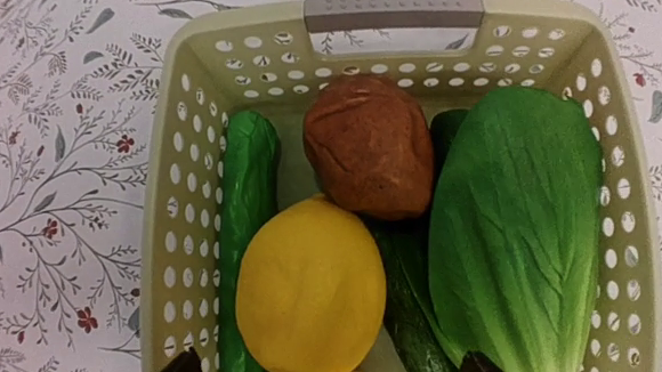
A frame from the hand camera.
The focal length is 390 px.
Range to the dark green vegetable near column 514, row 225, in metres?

I'd estimate 0.14 metres.

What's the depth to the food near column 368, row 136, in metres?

Estimated at 0.16 metres.

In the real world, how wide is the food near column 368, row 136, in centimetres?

5 centimetres or so.

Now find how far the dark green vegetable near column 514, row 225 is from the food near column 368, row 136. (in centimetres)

Best guess: 7 centimetres.

